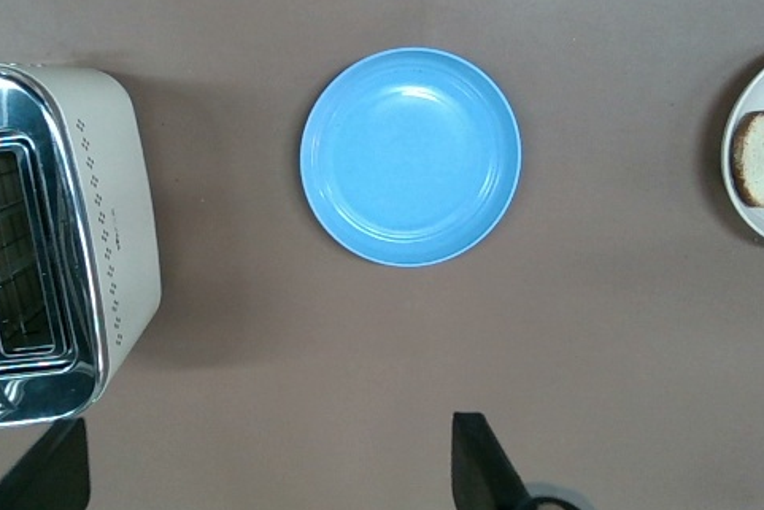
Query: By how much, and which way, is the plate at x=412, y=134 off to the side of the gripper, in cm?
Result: That's 10.0 cm to the right.
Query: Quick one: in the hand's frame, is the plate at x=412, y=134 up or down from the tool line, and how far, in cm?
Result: Move the gripper 8.3 cm up.
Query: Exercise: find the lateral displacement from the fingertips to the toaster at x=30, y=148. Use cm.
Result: Probably 16.9 cm to the left.
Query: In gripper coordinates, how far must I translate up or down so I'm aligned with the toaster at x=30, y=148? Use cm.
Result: You'd move 7.2 cm up.
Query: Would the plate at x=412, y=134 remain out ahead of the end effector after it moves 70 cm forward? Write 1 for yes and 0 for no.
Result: 0
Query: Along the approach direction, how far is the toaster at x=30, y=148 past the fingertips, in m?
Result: Approx. 0.232 m.
